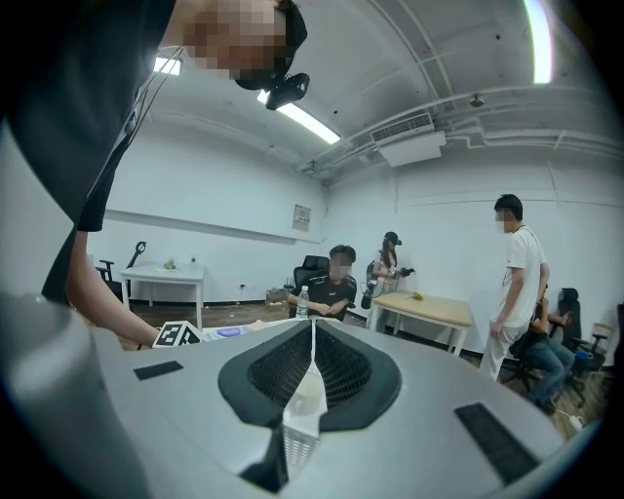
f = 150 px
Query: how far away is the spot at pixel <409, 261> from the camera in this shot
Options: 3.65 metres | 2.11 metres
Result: 2.11 metres
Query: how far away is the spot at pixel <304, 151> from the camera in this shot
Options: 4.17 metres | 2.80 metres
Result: 2.80 metres
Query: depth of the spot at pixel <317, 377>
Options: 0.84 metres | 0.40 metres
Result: 0.40 metres
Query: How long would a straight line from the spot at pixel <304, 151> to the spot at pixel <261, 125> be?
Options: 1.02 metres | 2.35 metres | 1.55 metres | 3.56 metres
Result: 1.02 metres
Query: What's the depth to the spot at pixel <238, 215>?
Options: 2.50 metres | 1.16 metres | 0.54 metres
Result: 2.50 metres
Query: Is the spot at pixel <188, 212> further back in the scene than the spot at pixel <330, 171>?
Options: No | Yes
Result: No
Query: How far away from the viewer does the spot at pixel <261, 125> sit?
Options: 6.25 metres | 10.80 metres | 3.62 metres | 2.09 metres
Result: 2.09 metres
